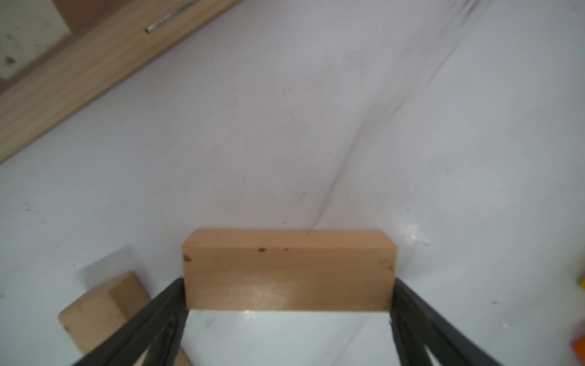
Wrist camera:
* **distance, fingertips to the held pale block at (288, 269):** 0.024 metres
